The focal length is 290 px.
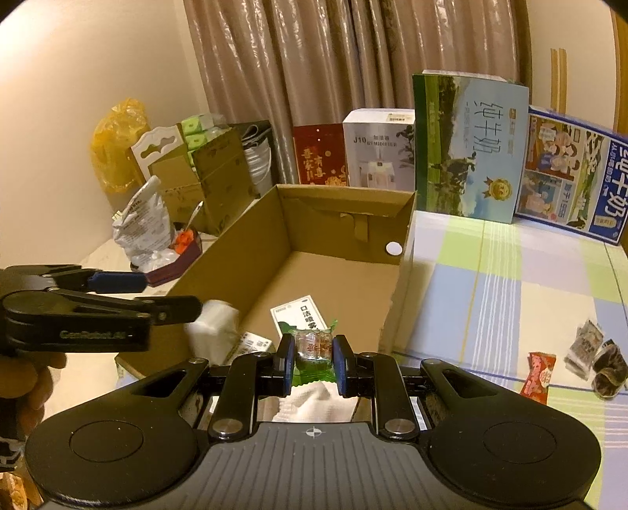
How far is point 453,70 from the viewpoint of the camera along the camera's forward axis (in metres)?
0.96

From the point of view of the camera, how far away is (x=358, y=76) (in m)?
1.18

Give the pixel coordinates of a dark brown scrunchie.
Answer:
[608,371]

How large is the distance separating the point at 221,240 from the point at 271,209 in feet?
0.38

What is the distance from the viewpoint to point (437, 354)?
1.062 ft

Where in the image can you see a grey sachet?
(587,347)

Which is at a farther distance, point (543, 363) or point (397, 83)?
point (397, 83)

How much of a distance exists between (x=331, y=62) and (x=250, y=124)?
0.56m

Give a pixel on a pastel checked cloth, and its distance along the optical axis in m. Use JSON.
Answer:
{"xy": [510, 283], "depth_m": 0.378}

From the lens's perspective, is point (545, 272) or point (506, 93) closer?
point (506, 93)

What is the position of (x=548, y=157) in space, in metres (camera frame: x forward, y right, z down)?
(0.384, 0.438, -0.212)

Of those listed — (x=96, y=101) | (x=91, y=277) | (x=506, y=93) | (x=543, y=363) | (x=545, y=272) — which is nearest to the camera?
(x=91, y=277)

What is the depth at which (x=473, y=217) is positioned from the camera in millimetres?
512

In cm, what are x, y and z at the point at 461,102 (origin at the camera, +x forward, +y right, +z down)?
(37.7, 24.4, -27.8)

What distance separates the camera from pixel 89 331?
10.7 cm

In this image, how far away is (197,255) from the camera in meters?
1.05

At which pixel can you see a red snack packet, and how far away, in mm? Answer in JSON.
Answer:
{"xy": [540, 375], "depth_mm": 248}

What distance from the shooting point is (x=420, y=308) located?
0.38m

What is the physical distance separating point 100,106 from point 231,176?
3.033 feet

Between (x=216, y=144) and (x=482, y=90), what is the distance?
1082 mm

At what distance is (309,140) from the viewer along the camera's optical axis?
558mm
